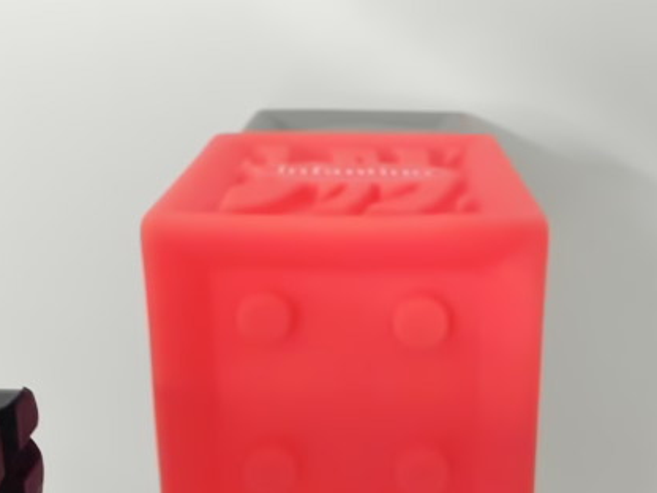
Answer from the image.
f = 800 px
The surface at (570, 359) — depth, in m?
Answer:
0.222m
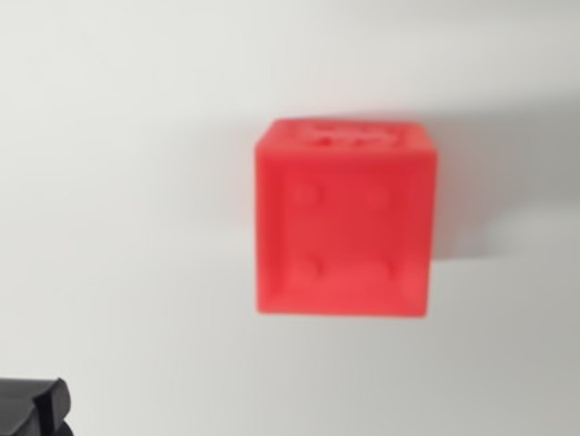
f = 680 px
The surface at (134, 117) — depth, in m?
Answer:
0.252m
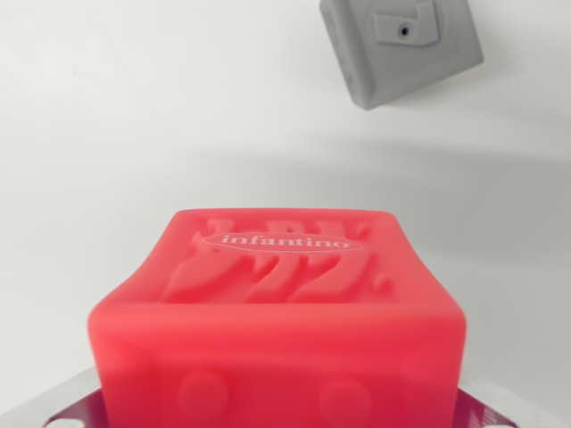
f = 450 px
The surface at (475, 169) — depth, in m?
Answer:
0.261m
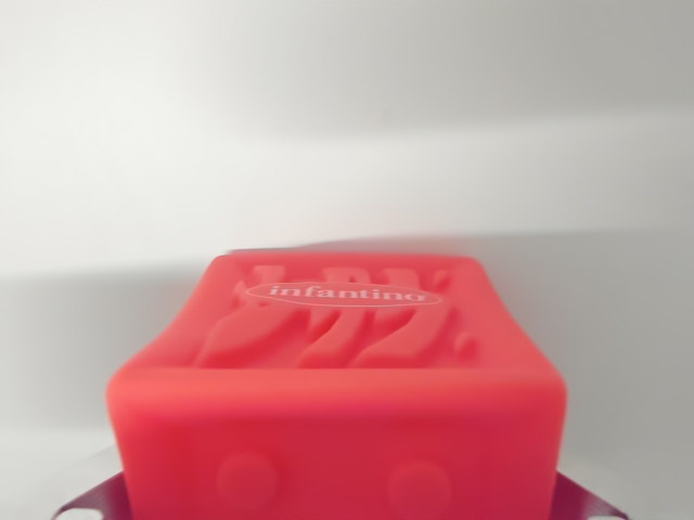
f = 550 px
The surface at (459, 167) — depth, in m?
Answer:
0.108m
